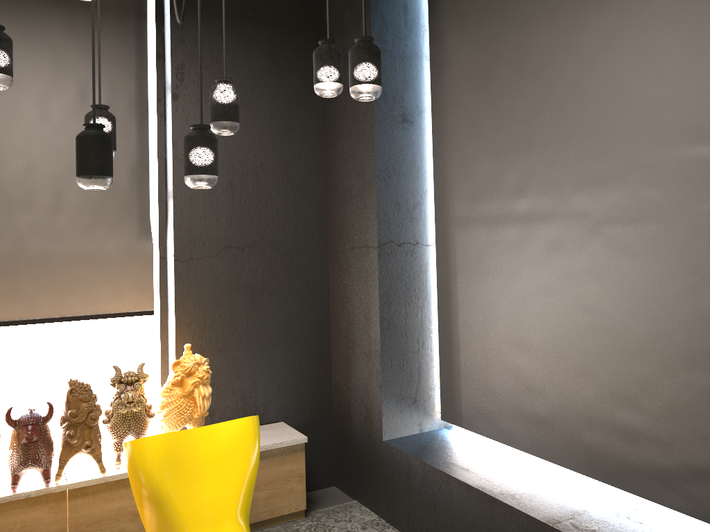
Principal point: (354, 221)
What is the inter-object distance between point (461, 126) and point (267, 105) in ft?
4.50

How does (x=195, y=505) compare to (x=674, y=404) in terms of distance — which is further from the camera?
(x=195, y=505)

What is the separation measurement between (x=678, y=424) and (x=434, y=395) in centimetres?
170

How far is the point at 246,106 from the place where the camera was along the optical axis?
4.20m

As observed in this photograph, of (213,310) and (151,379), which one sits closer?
(213,310)

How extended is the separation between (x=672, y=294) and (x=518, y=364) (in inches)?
40.5

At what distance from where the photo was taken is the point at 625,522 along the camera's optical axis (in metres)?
2.65

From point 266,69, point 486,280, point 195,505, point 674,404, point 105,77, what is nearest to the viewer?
point 674,404

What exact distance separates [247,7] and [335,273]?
1.96m

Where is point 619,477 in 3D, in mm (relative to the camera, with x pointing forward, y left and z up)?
(2833, -1222, -1184)

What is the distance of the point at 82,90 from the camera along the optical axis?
3904 millimetres

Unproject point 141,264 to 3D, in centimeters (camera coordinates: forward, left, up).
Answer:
(402, 140, -28)

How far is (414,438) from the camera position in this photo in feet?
12.6

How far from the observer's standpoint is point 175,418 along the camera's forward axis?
345cm

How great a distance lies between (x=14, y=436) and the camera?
309 centimetres

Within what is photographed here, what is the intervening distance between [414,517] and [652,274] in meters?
1.95

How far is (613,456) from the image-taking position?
2.86 meters

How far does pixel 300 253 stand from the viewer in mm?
4352

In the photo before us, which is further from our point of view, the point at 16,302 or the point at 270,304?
the point at 270,304

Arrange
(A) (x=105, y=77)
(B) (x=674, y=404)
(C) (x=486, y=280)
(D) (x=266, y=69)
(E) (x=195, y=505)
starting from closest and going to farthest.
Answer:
(B) (x=674, y=404) → (E) (x=195, y=505) → (C) (x=486, y=280) → (A) (x=105, y=77) → (D) (x=266, y=69)

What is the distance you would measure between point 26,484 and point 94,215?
5.18 ft

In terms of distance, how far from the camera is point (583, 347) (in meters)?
3.01

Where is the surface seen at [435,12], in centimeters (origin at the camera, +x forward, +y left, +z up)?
(404, -53, 138)
